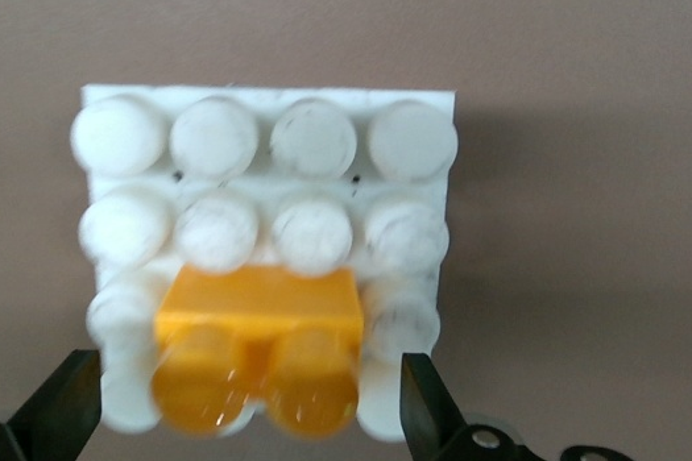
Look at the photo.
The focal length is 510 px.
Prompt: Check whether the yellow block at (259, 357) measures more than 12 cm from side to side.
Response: no

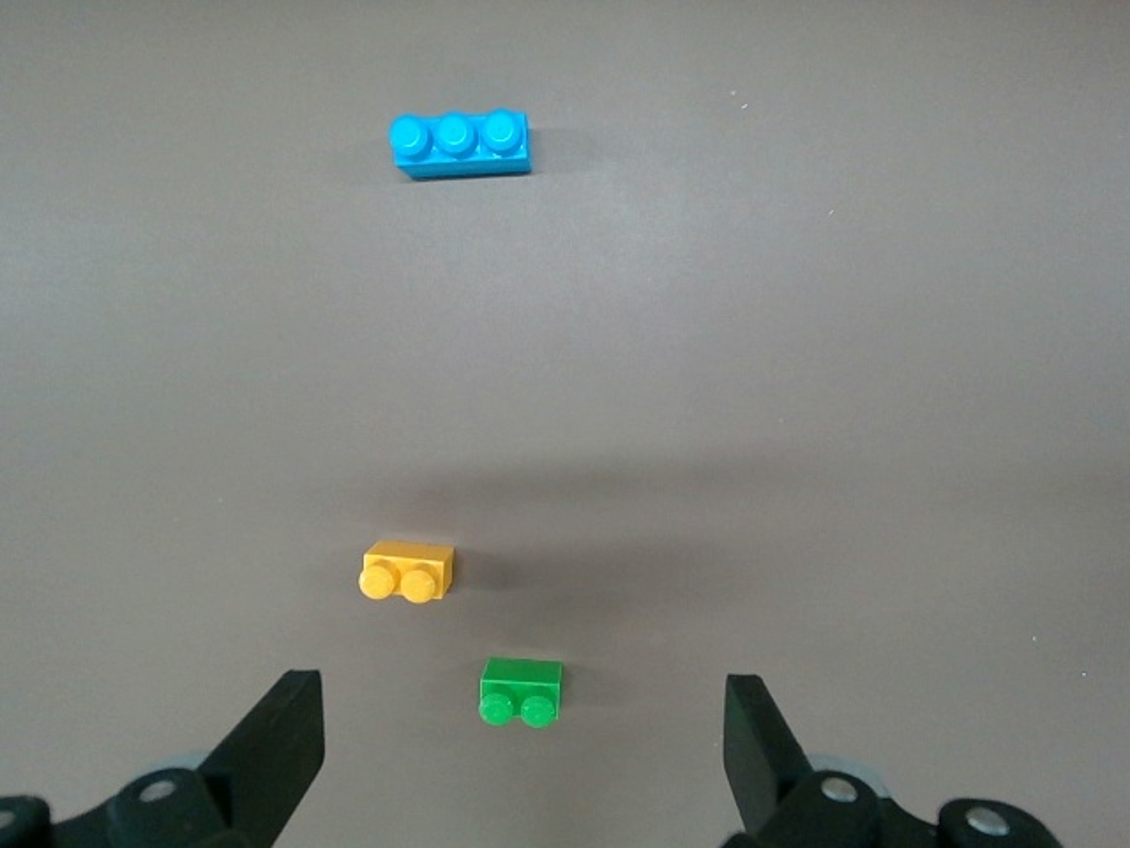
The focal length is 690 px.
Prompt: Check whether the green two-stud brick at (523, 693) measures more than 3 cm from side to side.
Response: yes

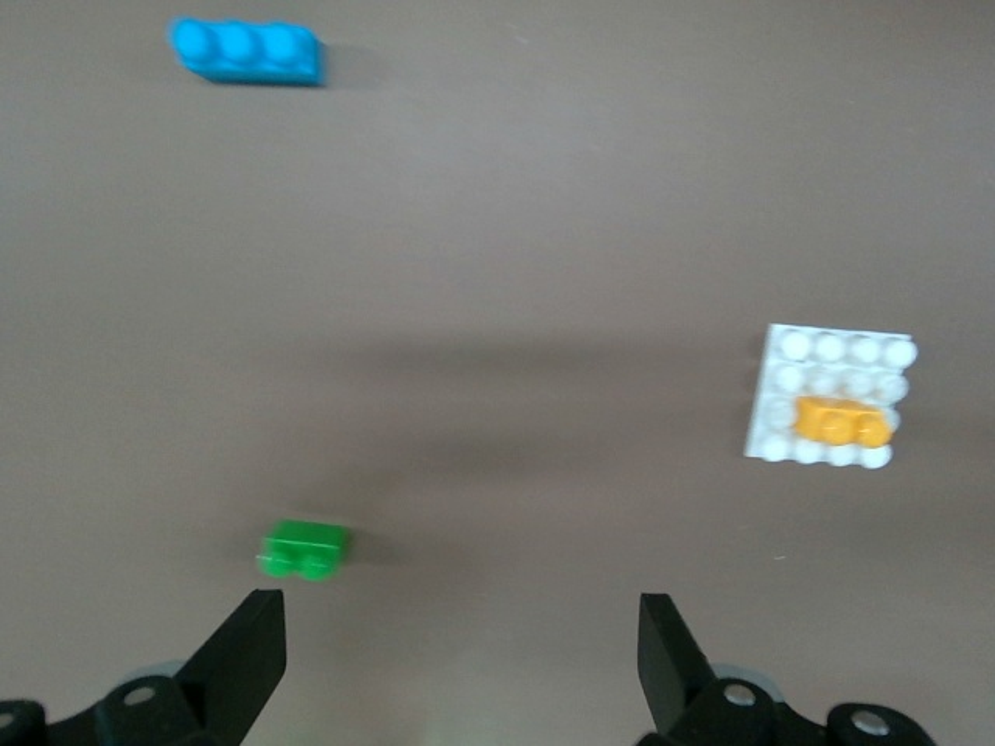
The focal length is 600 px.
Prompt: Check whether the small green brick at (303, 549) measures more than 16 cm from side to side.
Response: no

